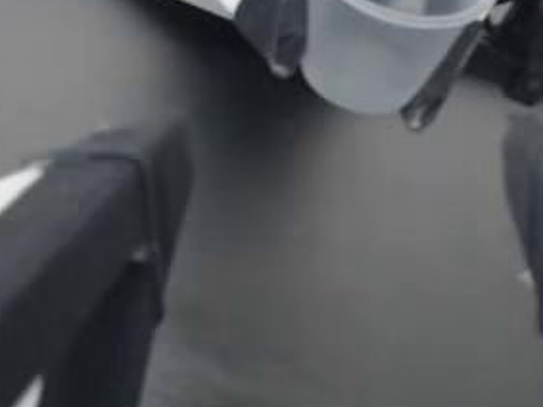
The segment joining the surface at column 10, row 50 and the surface at column 442, row 173 has a length of 22.3 cm.
The distance from the camera to the surface at column 442, row 173 is 61.4 cm.
The estimated distance from the surface at column 419, row 329 to the surface at column 240, row 338 is 8.0 cm.
From the viewpoint of this photo, the surface at column 340, row 229 is 55.5 cm away.
From where the picture was taken, the surface at column 10, row 50 is about 60.8 cm away.
The surface at column 223, row 96 appears at a camera distance of 62.3 cm.
